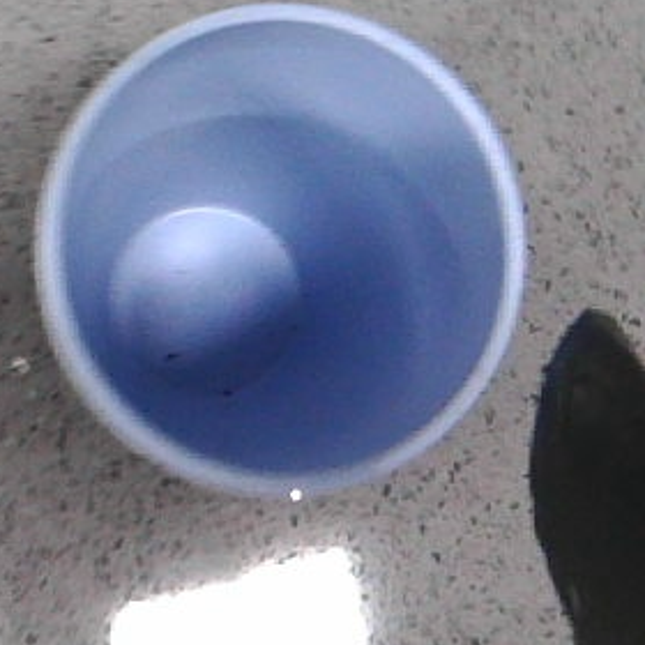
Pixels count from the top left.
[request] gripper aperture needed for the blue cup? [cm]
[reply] 8 centimeters
